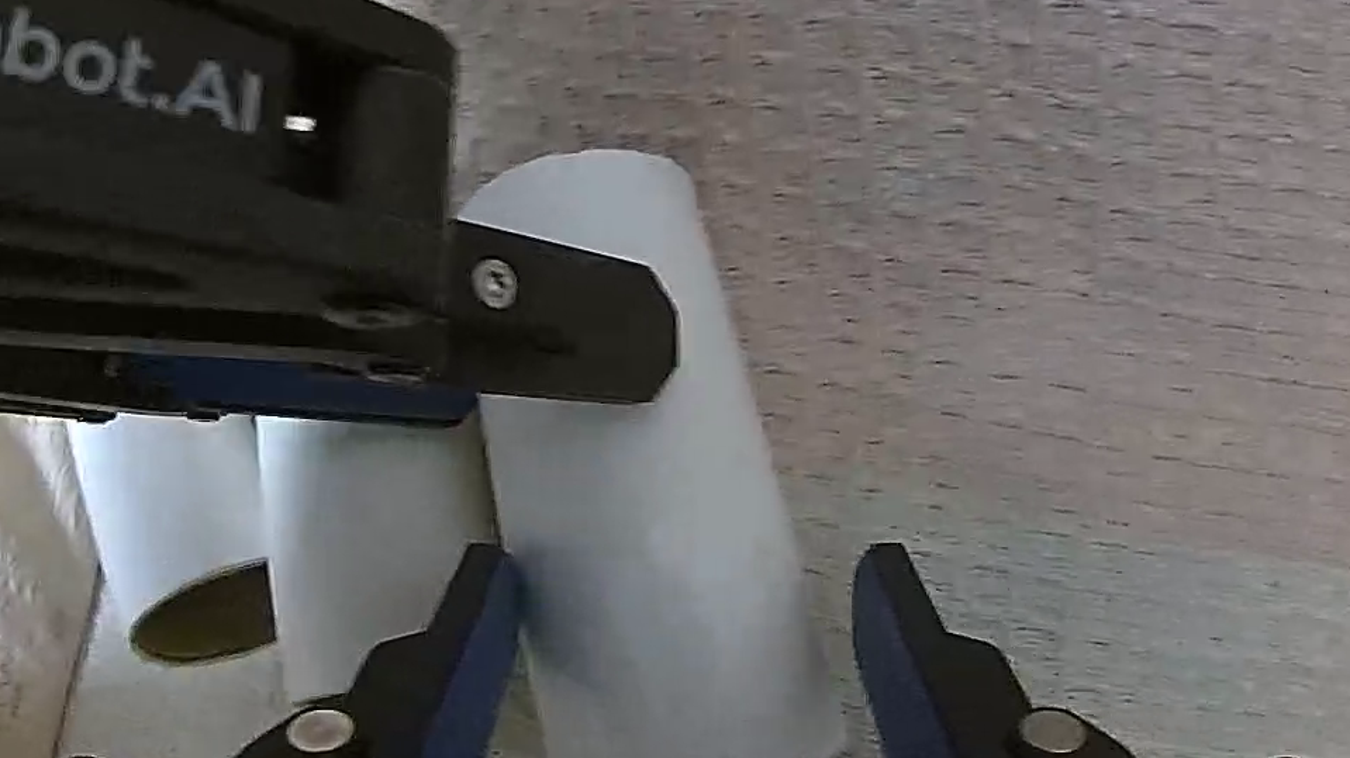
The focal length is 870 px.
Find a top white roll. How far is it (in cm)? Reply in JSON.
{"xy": [644, 521], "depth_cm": 10.8}
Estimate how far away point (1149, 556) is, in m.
0.105
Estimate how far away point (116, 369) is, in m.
0.095
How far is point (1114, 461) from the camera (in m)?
0.110
